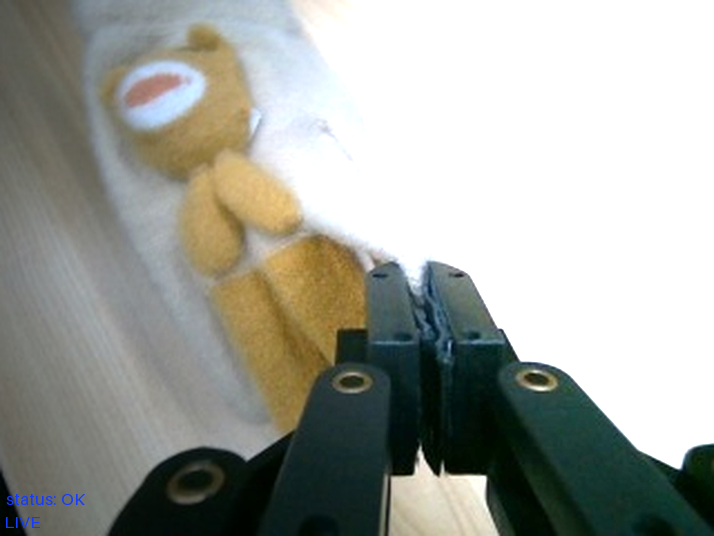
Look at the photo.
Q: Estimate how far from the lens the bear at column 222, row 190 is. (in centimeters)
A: 15.0 cm.
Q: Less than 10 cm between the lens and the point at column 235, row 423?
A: No.
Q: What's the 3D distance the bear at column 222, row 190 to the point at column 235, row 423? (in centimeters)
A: 8.6 cm.
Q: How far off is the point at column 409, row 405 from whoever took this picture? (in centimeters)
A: 7.5 cm.
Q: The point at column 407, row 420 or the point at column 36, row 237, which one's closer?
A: The point at column 407, row 420.
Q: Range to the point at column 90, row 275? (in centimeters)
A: 19.9 cm.
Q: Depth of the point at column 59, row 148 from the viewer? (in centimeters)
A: 22.0 cm.
